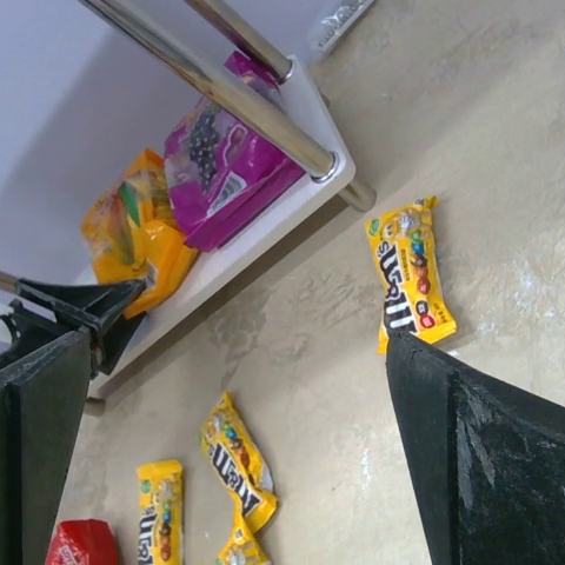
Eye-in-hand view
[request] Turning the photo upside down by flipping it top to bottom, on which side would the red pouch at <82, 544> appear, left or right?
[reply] left
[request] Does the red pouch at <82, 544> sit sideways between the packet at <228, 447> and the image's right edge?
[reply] no
